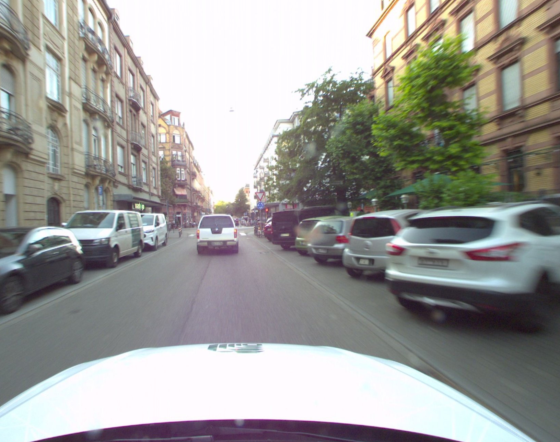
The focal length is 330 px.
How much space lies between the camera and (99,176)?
17.7m

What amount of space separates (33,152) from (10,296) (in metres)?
9.22

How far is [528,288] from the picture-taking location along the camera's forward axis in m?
4.56

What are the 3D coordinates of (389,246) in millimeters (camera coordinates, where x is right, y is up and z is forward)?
(1593, -374, 5378)

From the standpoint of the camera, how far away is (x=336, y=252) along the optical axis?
32.8ft

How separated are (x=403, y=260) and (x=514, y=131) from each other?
45.2ft

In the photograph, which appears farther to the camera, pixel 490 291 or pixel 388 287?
pixel 388 287

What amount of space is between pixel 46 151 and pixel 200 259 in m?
7.92

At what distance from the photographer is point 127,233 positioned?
37.9 ft

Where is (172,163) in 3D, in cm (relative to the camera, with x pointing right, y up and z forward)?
(-1976, 1033, 5771)

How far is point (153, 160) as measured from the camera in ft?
111

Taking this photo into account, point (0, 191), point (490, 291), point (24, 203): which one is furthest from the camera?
point (24, 203)

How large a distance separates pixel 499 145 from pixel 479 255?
577 inches

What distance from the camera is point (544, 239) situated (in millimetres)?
5033

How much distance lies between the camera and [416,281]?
487 centimetres

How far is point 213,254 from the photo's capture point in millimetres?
14529

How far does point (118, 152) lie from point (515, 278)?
960 inches

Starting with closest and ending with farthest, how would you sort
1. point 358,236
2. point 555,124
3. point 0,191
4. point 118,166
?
point 358,236
point 0,191
point 555,124
point 118,166

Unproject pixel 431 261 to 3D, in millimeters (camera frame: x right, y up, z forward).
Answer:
(1964, -525, 4819)

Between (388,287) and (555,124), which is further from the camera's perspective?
(555,124)

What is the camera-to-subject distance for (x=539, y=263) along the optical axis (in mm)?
4700

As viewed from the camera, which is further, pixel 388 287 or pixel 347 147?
pixel 347 147

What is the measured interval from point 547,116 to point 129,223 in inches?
648
